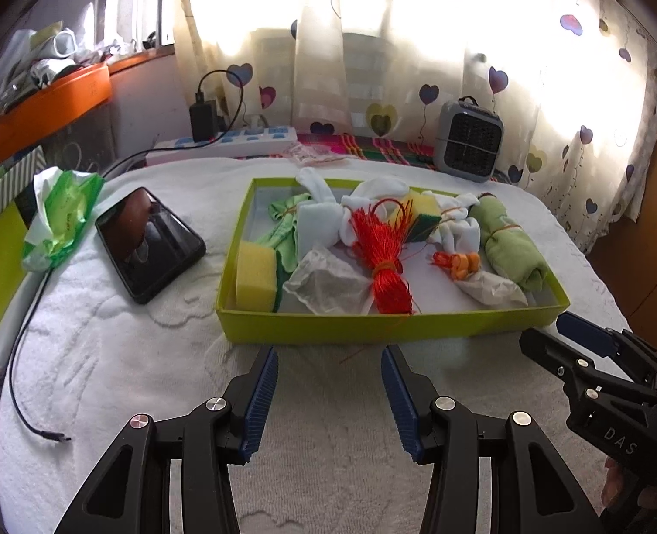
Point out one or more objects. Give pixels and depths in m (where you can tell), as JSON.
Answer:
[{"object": "green wipes pack", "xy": [63, 213]}, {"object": "black phone", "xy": [150, 243], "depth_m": 0.197}]

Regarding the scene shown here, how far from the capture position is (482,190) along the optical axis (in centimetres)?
37.5

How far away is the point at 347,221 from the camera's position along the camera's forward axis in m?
0.202

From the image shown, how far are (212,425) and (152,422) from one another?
0.88 inches

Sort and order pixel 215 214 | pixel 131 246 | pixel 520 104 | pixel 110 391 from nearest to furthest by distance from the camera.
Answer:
pixel 110 391 < pixel 131 246 < pixel 215 214 < pixel 520 104

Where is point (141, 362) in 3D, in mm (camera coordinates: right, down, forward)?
(-124, 61, 138)

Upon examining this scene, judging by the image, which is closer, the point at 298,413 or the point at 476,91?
the point at 298,413

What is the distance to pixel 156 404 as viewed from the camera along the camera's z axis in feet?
0.397

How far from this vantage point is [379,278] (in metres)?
0.172

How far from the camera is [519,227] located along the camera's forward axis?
0.214 m

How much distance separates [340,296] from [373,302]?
0.99 inches

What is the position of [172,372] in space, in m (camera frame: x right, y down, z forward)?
(-0.098, 0.064, 0.138)

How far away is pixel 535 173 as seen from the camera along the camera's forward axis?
20.61 inches

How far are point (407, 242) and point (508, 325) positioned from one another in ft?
0.372

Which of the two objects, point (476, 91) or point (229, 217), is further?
point (476, 91)

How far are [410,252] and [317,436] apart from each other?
165mm

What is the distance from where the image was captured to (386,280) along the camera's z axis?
16.9 cm

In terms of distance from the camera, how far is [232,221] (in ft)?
0.769
